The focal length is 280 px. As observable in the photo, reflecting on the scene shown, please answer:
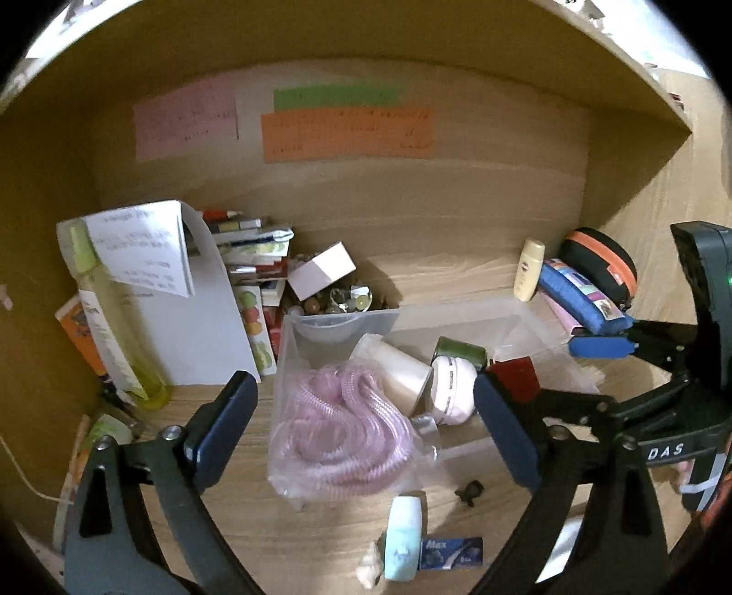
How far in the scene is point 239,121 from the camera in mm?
258

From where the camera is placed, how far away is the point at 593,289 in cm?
31.9

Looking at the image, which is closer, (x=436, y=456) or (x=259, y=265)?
(x=436, y=456)

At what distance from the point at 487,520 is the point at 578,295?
1.059 ft

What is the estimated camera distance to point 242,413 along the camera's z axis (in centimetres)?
9.0

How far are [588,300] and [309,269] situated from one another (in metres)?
0.376

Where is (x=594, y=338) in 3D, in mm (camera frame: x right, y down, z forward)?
(181, 33, 167)

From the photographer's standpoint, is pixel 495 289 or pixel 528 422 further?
pixel 495 289

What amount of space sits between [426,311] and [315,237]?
172 mm

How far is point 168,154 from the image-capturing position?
25.3 centimetres

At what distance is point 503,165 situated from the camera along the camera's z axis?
0.341m

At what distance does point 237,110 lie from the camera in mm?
250

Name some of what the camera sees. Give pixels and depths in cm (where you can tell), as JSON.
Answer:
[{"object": "blue packet", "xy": [452, 553]}, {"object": "mint tube", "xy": [403, 539]}, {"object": "clear plastic bin", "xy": [457, 315]}, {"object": "dark green jar", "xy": [460, 354]}, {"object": "desk", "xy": [256, 517], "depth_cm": 16.1}]

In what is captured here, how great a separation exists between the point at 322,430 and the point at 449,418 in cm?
11.0

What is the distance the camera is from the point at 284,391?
189 millimetres

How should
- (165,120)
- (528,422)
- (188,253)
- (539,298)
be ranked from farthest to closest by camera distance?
(539,298) > (165,120) > (188,253) > (528,422)

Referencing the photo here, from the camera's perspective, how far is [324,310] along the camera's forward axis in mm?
309

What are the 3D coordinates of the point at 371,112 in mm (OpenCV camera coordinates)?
(7, -219, 283)
